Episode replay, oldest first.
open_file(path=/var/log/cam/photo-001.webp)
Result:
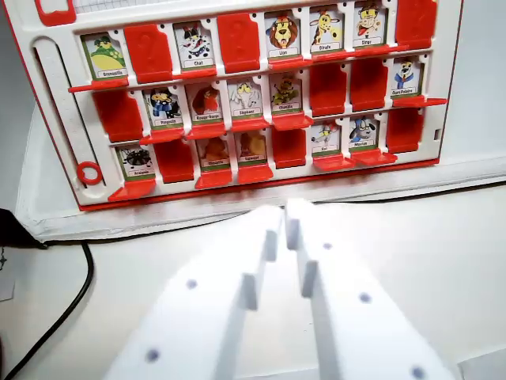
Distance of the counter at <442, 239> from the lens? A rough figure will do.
about 239 mm
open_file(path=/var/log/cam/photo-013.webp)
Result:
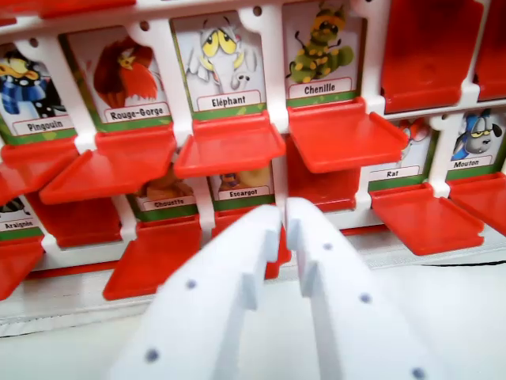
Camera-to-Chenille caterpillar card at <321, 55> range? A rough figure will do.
about 90 mm
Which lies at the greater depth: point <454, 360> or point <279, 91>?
point <454, 360>
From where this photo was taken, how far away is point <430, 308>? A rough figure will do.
about 133 mm
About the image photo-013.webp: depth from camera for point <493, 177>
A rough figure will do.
about 117 mm
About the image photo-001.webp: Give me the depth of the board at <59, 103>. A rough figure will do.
about 202 mm
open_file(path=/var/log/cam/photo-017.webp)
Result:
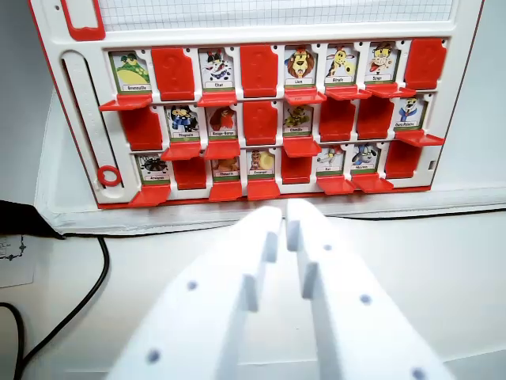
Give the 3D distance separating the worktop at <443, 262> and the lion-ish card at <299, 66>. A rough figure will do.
about 231 mm
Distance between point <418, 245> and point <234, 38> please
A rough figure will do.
about 253 mm
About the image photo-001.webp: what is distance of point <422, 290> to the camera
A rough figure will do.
about 222 mm
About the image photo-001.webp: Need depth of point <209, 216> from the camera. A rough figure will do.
about 245 mm
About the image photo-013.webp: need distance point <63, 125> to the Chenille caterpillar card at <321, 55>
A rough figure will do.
about 90 mm
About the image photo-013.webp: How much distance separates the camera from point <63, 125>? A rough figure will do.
about 95 mm
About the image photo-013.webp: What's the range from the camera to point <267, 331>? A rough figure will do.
about 137 mm
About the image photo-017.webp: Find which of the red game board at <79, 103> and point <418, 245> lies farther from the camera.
point <418, 245>
